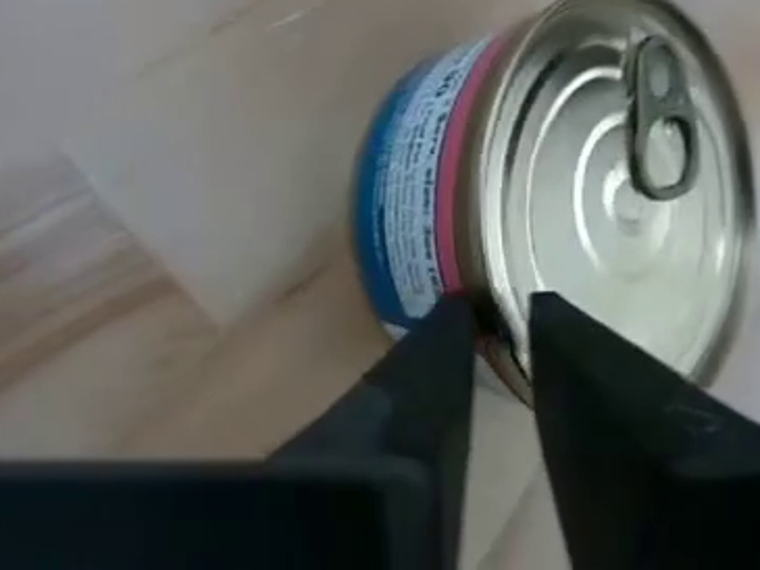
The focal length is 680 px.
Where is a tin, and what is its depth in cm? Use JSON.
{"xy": [552, 163], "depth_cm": 11.7}
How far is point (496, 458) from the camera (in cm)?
16.2
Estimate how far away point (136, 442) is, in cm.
11.2
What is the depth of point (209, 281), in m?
0.120
